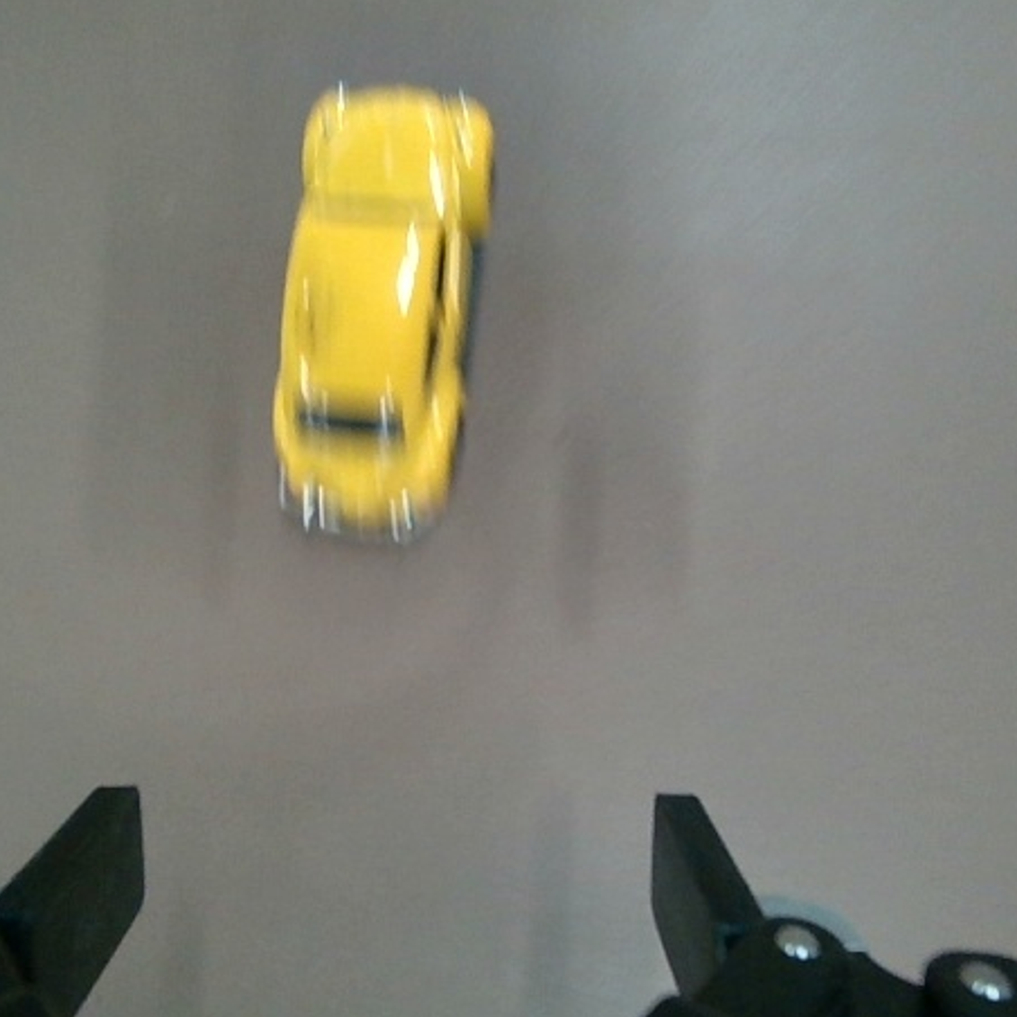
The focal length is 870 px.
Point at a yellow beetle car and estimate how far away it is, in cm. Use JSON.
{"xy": [394, 219], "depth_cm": 19.5}
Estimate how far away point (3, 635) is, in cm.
24.3
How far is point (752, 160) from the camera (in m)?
0.222
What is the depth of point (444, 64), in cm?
23.1
